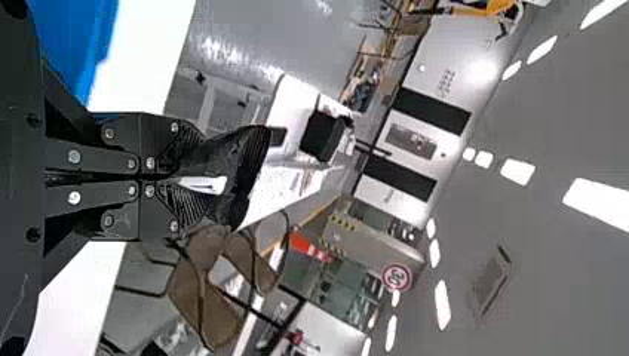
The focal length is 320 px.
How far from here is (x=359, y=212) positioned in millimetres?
9368

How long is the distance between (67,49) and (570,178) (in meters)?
4.03

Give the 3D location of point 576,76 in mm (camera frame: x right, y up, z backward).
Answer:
(3352, 1286, -4083)

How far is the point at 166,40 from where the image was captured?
1.640ft

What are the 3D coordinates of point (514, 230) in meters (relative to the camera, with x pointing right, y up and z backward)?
(2.428, -0.665, -3.894)

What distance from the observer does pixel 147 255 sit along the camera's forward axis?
1984 millimetres

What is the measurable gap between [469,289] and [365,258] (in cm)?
367.4

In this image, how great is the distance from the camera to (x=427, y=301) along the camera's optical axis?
5.94 metres

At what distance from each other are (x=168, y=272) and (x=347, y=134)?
1.62 metres

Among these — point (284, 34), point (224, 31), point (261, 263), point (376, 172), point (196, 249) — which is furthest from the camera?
point (376, 172)

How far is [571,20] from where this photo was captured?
5.19 m

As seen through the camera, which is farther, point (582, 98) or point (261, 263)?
point (582, 98)

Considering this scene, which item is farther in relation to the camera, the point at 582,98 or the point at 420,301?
the point at 420,301

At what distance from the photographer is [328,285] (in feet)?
31.57

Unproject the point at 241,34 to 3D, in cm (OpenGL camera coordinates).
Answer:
(-47.0, 89.9, -202.8)

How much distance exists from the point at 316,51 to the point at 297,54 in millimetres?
414

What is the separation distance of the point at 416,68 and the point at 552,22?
123.35 inches

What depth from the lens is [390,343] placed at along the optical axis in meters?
7.21

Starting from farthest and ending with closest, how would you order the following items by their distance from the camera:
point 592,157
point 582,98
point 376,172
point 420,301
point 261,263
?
point 376,172 → point 420,301 → point 582,98 → point 592,157 → point 261,263

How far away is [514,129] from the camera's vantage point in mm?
5578

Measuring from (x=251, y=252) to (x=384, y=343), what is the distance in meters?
7.15

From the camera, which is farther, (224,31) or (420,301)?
(420,301)

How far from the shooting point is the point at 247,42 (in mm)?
2107
